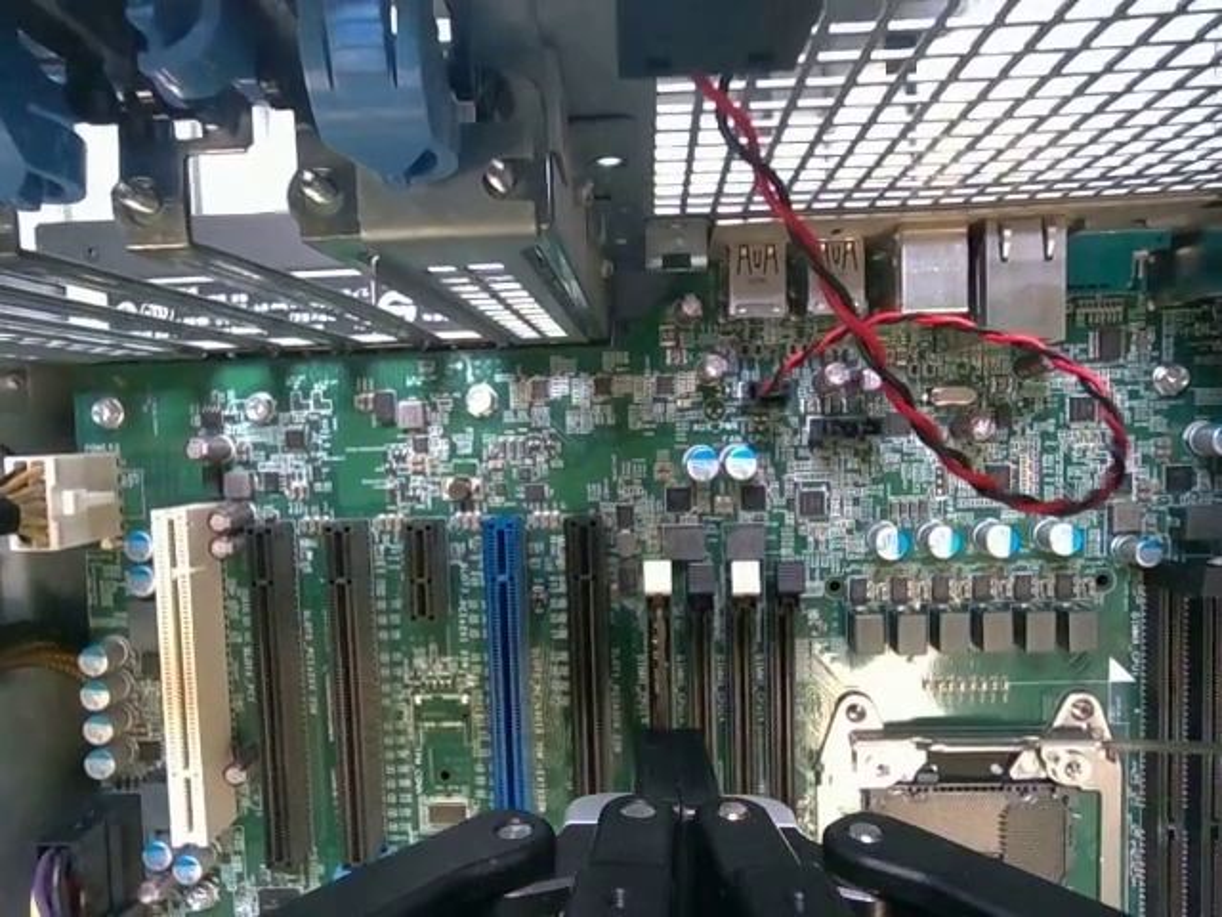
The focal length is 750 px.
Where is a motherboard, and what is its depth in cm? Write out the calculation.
Position in the image: (409, 587)
Endpoints: (89, 574), (1150, 572)
Size in pixels = sqrt((1150 - 89)^2 + (574 - 572)^2) = 1061 px
Physical size: about 27.7 cm
Depth = focal length * physical size / size in pixels = 750 * 27.7 / 1061 = 19.6 cm
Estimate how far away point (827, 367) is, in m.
0.178
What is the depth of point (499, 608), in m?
0.187
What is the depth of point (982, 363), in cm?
18.7
